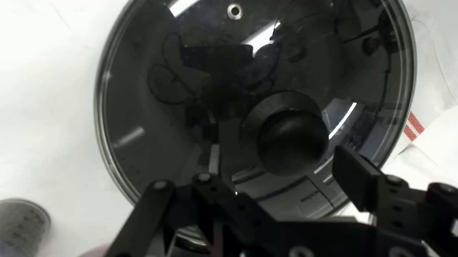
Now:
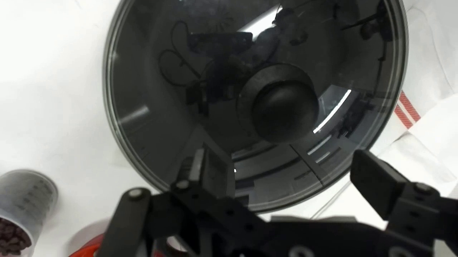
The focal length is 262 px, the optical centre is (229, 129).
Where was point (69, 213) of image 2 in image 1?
[62, 242]
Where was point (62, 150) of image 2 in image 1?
[54, 177]
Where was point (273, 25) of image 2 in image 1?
[271, 41]
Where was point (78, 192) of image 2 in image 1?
[72, 220]
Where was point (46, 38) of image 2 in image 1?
[34, 62]
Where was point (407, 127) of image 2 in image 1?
[411, 140]
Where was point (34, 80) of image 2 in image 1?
[22, 106]
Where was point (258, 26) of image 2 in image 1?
[257, 42]
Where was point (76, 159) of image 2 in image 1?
[69, 185]
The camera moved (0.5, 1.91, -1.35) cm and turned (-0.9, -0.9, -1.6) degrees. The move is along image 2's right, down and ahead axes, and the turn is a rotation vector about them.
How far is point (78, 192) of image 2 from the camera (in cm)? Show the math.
In image 1: (72, 220)
Lens distortion: small
Corrected for the turn = (72, 220) rotated by (0.9, 0.9, 1.6) degrees = (76, 210)
Parallax in y = 210 - 192 = 18 px
Pixels from centre = 210 - 129 = 81 px
Depth = (focal length * move down - pixels from centre * move ahead) / parallax = (262 * 1.91 - 81 * (-1.35)) / 18 = (500.42 - (-109.35)) / 18 = 609.77 / 18 = 33.9 cm
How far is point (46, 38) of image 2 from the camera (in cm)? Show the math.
In image 1: (34, 62)
Lens distortion: small
Corrected for the turn = (34, 62) rotated by (0.9, 0.9, 1.6) degrees = (41, 53)
Parallax in y = 53 - 38 = 15 px
Pixels from centre = 53 - 129 = -76 px
Depth = (focal length * move down - pixels from centre * move ahead) / parallax = (262 * 1.91 - (-76) * (-1.35)) / 15 = (500.42 - 102.6) / 15 = 397.82 / 15 = 26.5 cm
